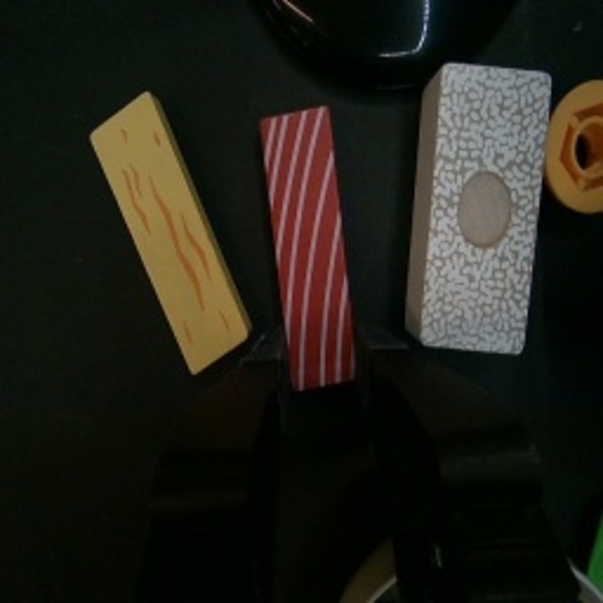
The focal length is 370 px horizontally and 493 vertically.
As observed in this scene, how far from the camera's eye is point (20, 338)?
140mm

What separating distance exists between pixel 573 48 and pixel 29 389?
22.3 centimetres

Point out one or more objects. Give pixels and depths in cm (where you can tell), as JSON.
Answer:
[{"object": "bench", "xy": [71, 448], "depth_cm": 14.3}, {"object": "yellow slab", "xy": [170, 229], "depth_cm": 12.3}, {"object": "salmon", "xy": [307, 236]}, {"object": "orange ring", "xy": [578, 130]}, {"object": "speckled grey block", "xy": [484, 208]}]

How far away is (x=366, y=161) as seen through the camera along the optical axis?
0.438 ft

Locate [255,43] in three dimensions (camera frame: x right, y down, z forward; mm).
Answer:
(-16, -69, 131)

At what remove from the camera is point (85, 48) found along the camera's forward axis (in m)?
0.13

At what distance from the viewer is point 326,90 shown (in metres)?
0.13

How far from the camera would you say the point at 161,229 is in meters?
0.12

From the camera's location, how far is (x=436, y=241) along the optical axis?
0.12m

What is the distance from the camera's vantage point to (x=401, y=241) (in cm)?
13.6

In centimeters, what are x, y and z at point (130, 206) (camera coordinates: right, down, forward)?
(-5.7, -2.4, 12.3)

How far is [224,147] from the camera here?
133 millimetres

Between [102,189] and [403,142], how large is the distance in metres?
0.11

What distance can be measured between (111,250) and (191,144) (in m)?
0.04

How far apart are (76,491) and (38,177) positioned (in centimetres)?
9.1
